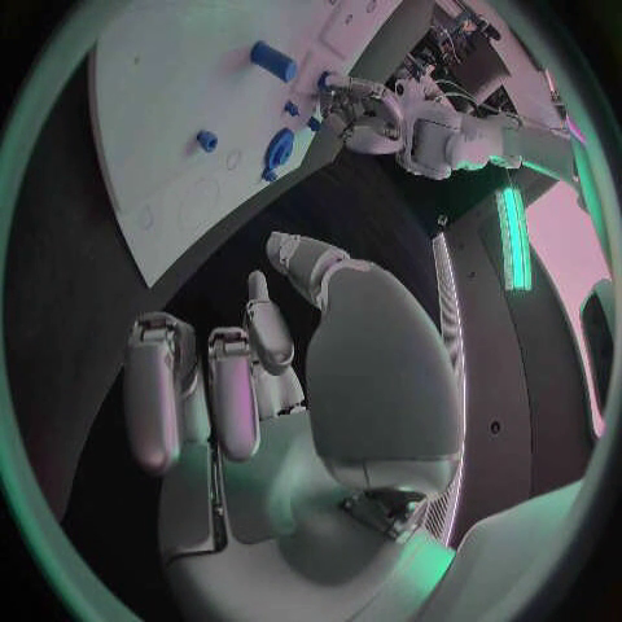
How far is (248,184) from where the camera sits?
245 millimetres

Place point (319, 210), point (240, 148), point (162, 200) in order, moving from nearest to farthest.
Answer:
point (162, 200), point (240, 148), point (319, 210)

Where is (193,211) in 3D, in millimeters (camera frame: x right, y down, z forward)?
(-130, -93, 169)

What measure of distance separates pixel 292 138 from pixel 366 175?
1.910 m

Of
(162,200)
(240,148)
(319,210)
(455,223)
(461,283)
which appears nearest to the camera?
(162,200)

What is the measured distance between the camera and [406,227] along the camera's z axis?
6.015ft

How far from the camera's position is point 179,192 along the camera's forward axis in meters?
0.128

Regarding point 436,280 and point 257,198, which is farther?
point 436,280

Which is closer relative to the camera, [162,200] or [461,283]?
[162,200]

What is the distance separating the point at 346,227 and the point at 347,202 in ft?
0.845

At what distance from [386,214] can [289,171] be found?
64.62 inches

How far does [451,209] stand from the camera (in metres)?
2.039

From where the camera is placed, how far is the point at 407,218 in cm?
197.4

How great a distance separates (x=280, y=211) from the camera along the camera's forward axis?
91.2cm

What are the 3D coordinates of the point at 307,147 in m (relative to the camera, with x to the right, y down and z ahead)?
(0.007, -0.307, 0.344)

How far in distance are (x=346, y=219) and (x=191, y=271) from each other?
116.6 centimetres

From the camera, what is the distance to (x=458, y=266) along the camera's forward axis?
1704 mm

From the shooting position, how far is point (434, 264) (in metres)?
2.064

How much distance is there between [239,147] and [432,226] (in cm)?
310.6

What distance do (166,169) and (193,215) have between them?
8.2cm

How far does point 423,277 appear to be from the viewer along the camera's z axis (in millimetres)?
1654

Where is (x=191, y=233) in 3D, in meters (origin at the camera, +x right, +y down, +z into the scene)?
(-0.148, -0.080, 0.192)

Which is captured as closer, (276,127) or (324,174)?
(276,127)
